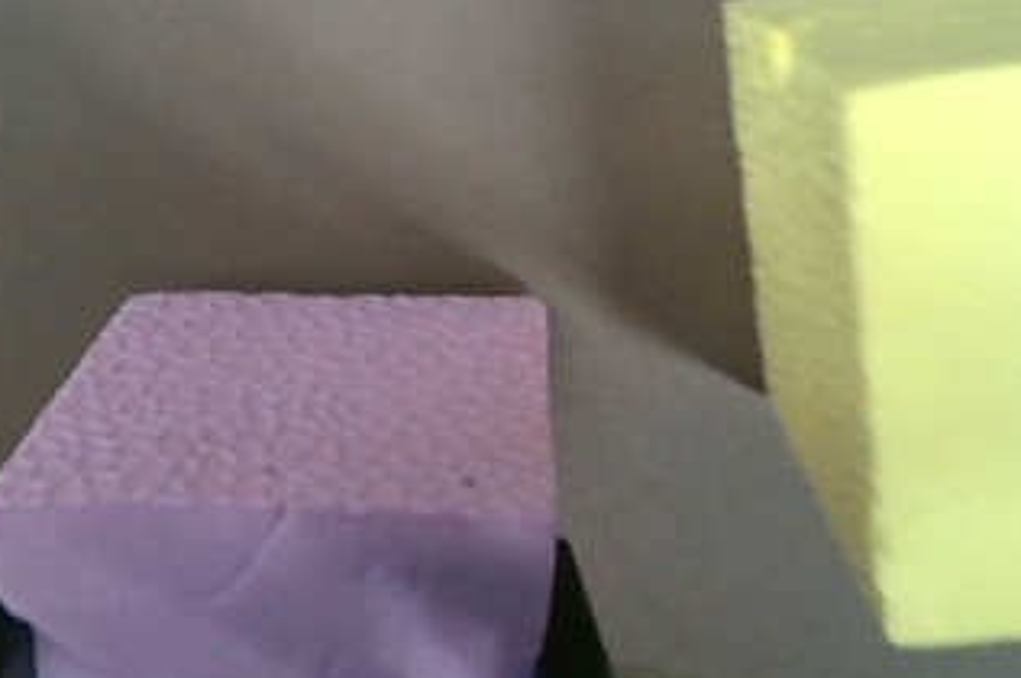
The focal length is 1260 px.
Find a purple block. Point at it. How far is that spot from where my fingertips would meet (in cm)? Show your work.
Where the fingertips would meet: pixel (296, 638), depth ≈ 16.4 cm
Purple block: pixel (269, 531), depth ≈ 12.4 cm
Forward = object depth - fingertip depth = 12.4 - 16.4 = -4.0 cm
Right of the fingertips ≈ 0.0 cm
Down from the fingertips ≈ -2.6 cm
Total distance = √(forward² + right² + down²) = √((-4.0)² + 0.0² + (-2.6)²) = 4.8 cm
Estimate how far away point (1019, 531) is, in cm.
11.8
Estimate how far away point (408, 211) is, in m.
0.179
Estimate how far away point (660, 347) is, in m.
0.180
